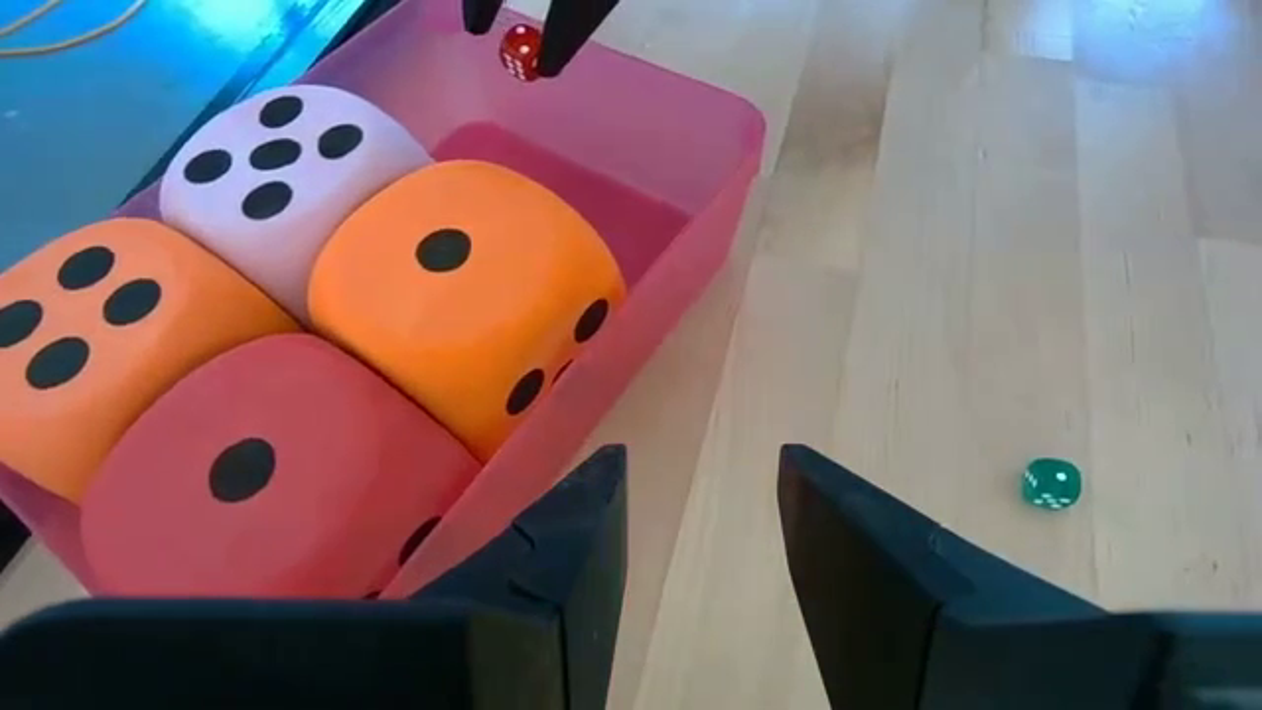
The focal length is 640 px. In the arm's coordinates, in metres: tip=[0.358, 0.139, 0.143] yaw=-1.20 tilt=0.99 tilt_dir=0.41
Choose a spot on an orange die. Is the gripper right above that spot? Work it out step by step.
Orange die: pixel (464, 277)
Spot straight below the gripper: (692, 648)
Offset right in the image ≈ -0.064 m
Offset up in the image ≈ 0.082 m
Image right, in the arm's axes = (cos(yaw), sin(yaw)) = (cos(-1.20), sin(-1.20)) = (0.362, -0.932)
Image up, in the arm's axes = (-sin(yaw), cos(yaw)) = (0.932, 0.362)
Move = offset right · image right + offset up · image up = -0.064 · (0.362, -0.932) + 0.082 · (0.932, 0.362) = (0.053, 0.089) m
New position = tip + move = (0.358, 0.139) + (0.053, 0.089) = (0.411, 0.228) m
Distance to move = √(0.053² + 0.089²) = 0.104 m
Lined up (within 0.02 m)? 0.104 ≥ 0.02, so no
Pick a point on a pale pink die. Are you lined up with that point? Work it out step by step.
Pale pink die: pixel (292, 168)
Spot straight below the gripper: (692, 648)
Offset right in the image ≈ -0.127 m
Offset up in the image ≈ 0.127 m
Image right, in the arm's axes = (cos(yaw), sin(yaw)) = (cos(-1.20), sin(-1.20)) = (0.362, -0.932)
Image up, in the arm's axes = (-sin(yaw), cos(yaw)) = (0.932, 0.362)
Move = offset right · image right + offset up · image up = -0.127 · (0.362, -0.932) + 0.127 · (0.932, 0.362) = (0.072, 0.164) m
New position = tip + move = (0.358, 0.139) + (0.072, 0.164) = (0.430, 0.303) m
Distance to move = √(0.072² + 0.164²) = 0.179 m
Lined up (within 0.02 m)? 0.179 ≥ 0.02, so no
